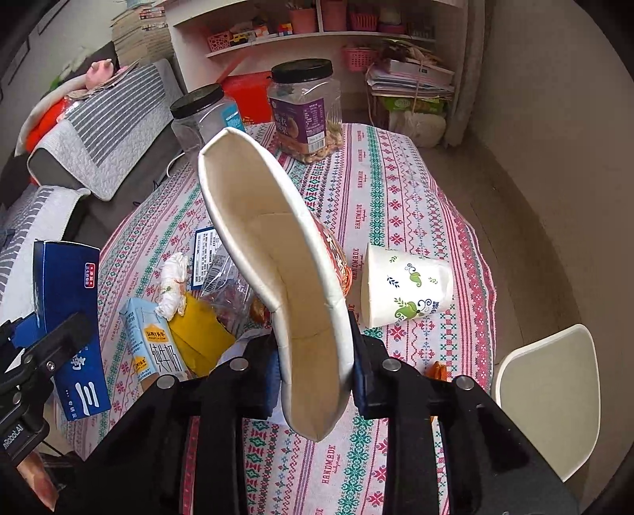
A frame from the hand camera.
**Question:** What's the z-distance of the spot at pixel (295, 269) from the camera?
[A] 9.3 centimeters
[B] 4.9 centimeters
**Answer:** A

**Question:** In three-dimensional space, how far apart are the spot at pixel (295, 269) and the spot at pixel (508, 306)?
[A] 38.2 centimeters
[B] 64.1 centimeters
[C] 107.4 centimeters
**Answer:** B

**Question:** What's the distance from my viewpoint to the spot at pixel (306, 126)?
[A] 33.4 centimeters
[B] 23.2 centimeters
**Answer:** A

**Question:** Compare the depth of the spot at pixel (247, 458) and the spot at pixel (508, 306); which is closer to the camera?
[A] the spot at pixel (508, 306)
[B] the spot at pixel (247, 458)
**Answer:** B

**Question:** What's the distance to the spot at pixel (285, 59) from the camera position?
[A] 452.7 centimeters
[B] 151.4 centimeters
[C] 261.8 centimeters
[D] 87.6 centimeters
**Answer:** D

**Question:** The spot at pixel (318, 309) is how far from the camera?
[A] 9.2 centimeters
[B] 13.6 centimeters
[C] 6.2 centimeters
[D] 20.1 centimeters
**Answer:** A

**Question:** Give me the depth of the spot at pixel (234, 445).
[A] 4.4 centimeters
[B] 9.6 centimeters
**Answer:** A

